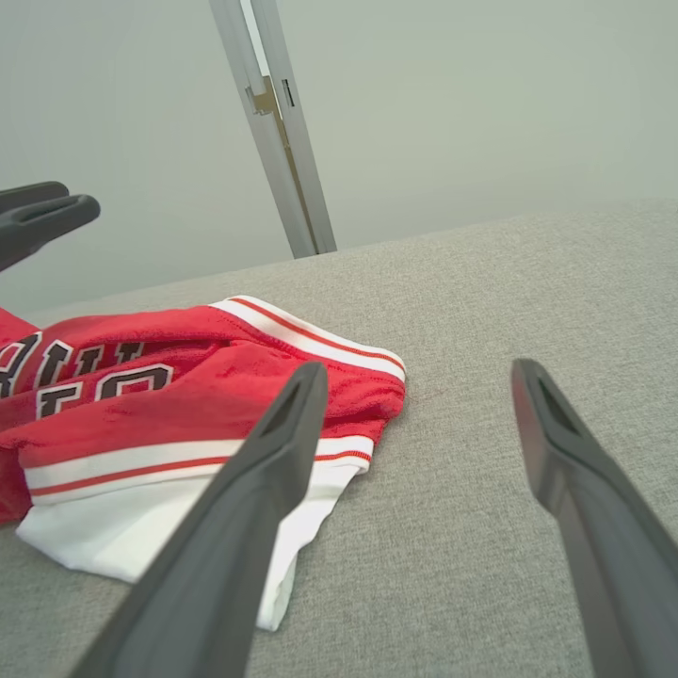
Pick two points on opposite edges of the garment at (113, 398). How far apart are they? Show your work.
Actual size: about 12.1 cm
Opposite edges: (51, 556), (148, 312)
Apparent size = sqrt((148 - 51)^2 + (556 - 312)^2) = 263 px
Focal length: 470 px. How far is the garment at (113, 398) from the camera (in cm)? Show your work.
Depth = focal length * actual size / apparent size = 470 * 12.1 / 263 = 21.6 cm
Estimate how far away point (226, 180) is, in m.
0.696
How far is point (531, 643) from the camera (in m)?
0.164
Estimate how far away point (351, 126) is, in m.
0.671
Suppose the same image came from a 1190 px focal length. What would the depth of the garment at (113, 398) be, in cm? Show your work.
Depth = focal length * actual size / apparent size = 1190 * 12.1 / 263 = 54.7 cm
